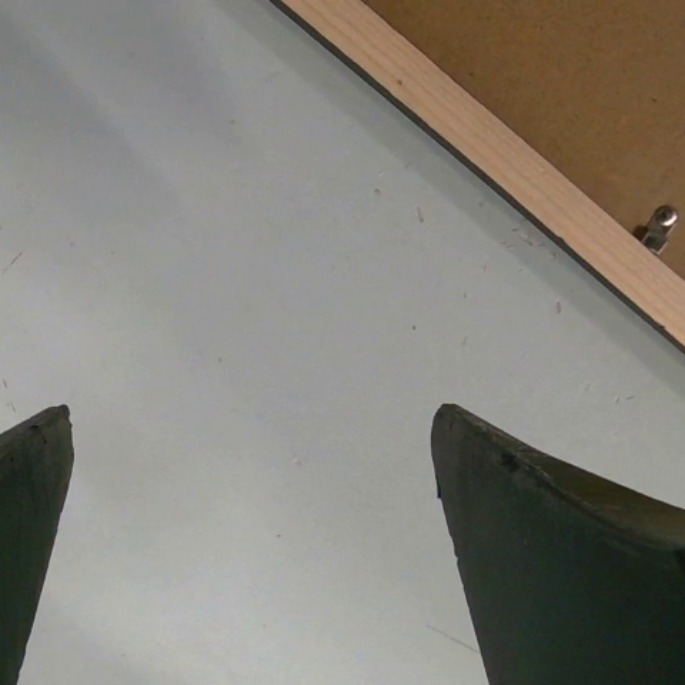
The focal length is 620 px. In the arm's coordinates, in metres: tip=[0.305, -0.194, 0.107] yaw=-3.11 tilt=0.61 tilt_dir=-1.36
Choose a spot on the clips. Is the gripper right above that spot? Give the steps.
Clips: at (658, 223)
Going straight down, the gripper lands at: (283, 327)
Error right in the picture ≈ 0.128 m
Error up in the picture ≈ 0.042 m
Picture right, in the arm's axes = (cos(yaw), sin(yaw)) = (cos(-3.11), sin(-3.11)) = (-1.000, -0.032)
Picture up, in the arm's axes = (-sin(yaw), cos(yaw)) = (0.032, -1.000)
Move = error right × picture right + error up × picture up = 0.128 × (-1.000, -0.032) + 0.042 × (0.032, -1.000) = (-0.127, -0.046) m
New position = tip + move = (0.305, -0.194) + (-0.127, -0.046) = (0.178, -0.240) m
Distance to move = √((-0.127)² + (-0.046)²) = 0.135 m
Lined up (within 0.02 m)? 0.135 ≥ 0.02, so no
